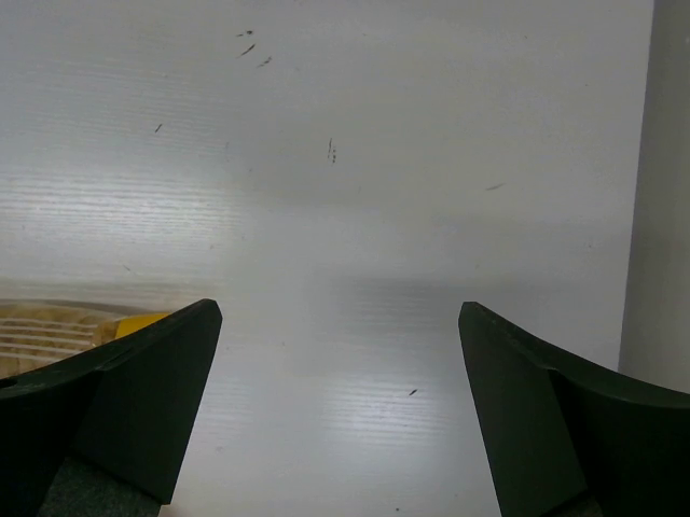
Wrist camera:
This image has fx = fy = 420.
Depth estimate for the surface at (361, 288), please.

About 301 mm.

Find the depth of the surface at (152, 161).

Depth: 282 mm.

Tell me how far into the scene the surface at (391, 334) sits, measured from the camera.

The surface at (391, 334) sits about 305 mm away.

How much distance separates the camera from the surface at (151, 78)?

Estimated at 279 mm.

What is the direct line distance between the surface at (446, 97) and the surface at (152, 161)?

Close to 207 mm.

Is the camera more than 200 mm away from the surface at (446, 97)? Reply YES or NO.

YES.

